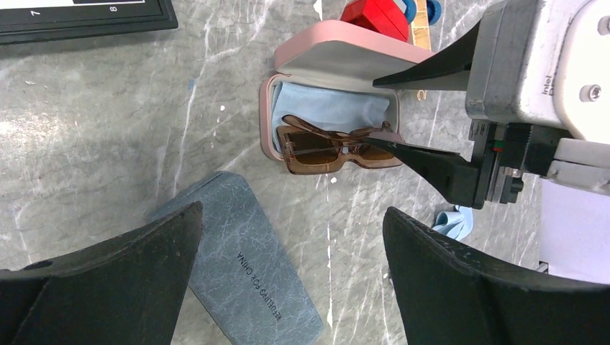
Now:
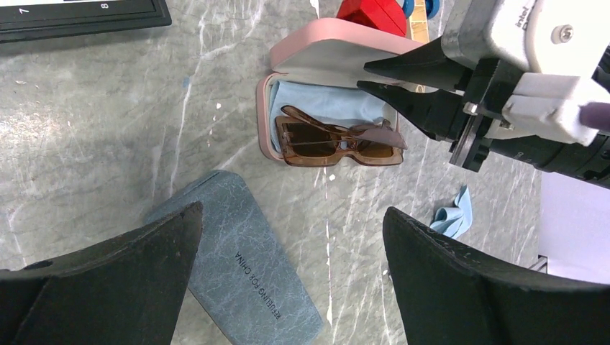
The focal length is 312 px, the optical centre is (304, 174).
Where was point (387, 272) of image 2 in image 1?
[387, 276]
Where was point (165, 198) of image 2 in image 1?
[169, 197]
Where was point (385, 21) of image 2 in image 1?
[388, 26]
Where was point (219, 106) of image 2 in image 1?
[222, 108]
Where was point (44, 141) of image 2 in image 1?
[51, 140]
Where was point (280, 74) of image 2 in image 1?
[283, 75]
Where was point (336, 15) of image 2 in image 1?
[339, 19]
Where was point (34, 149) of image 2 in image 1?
[42, 148]
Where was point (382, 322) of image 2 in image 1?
[382, 326]
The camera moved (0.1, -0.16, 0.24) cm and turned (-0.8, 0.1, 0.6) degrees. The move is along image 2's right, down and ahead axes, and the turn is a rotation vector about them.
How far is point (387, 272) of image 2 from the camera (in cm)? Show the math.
Same point in image 1: (387, 276)
Lens distortion: small
With the camera's turn undone = (387, 276) rotated by (0.8, -0.1, -0.6) degrees = (387, 270)
Shift in y = 270 - 272 = -2 px, too small to triangulate
Depth by eye ~ 36.5 cm
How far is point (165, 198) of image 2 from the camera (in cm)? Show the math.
Same point in image 1: (169, 197)
Lens distortion: small
With the camera's turn undone = (169, 197) rotated by (0.8, -0.1, -0.6) degrees = (169, 194)
Shift in x = 169 - 165 = 4 px, too small to triangulate
Depth by eye ~ 21.5 cm
